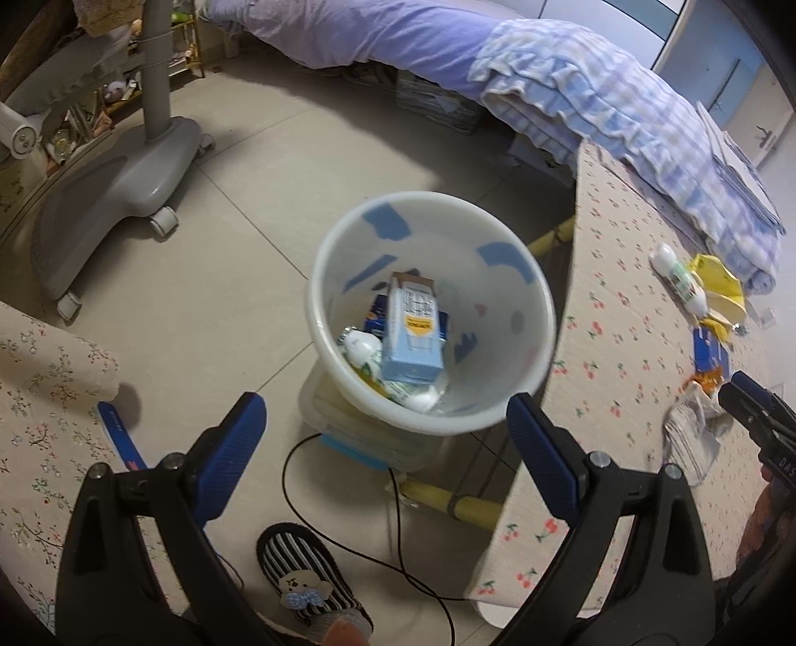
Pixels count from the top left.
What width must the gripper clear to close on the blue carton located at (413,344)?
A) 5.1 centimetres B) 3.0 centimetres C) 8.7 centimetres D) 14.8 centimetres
A)
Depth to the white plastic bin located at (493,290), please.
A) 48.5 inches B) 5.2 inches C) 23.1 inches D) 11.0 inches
D)
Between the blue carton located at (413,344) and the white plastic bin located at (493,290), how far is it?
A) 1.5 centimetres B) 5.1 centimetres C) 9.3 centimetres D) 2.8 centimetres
C)
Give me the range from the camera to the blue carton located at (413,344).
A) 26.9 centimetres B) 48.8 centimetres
A)
